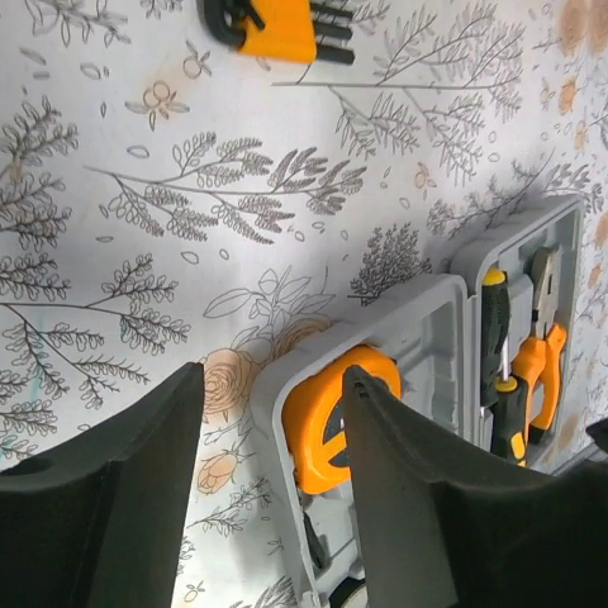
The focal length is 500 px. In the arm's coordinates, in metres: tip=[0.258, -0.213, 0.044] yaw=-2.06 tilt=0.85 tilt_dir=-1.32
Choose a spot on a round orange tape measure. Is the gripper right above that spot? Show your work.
Round orange tape measure: pixel (312, 411)
Going straight down, the gripper lands at: (205, 336)
Offset right in the picture: about 0.027 m
Offset up in the picture: about -0.029 m
Picture right, in the arm's axes = (cos(yaw), sin(yaw)) = (cos(-2.06), sin(-2.06)) = (-0.470, -0.883)
Picture up, in the arm's axes = (-sin(yaw), cos(yaw)) = (0.883, -0.470)
Move = offset right * picture right + offset up * picture up = 0.027 * (-0.470, -0.883) + (-0.029) * (0.883, -0.470) = (-0.038, -0.010) m
Target = tip + move = (0.258, -0.213) + (-0.038, -0.010) = (0.220, -0.223) m
Length of the move = sqrt((-0.038)^2 + (-0.010)^2) = 0.039 m
Lined up (within 0.02 m)? 0.039 >= 0.02, so no
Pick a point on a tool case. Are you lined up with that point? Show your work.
Tool case: pixel (441, 332)
Going straight down, the gripper lands at: (205, 336)
Offset right in the picture: about 0.126 m
Offset up in the picture: about -0.027 m
Picture right, in the arm's axes = (cos(yaw), sin(yaw)) = (cos(-2.06), sin(-2.06)) = (-0.470, -0.883)
Picture up, in the arm's axes = (-sin(yaw), cos(yaw)) = (0.883, -0.470)
Move = offset right * picture right + offset up * picture up = 0.126 * (-0.470, -0.883) + (-0.027) * (0.883, -0.470) = (-0.083, -0.099) m
Target = tip + move = (0.258, -0.213) + (-0.083, -0.099) = (0.175, -0.312) m
Length of the move = sqrt((-0.083)^2 + (-0.099)^2) = 0.129 m
Lined up (within 0.02 m)? 0.129 >= 0.02, so no
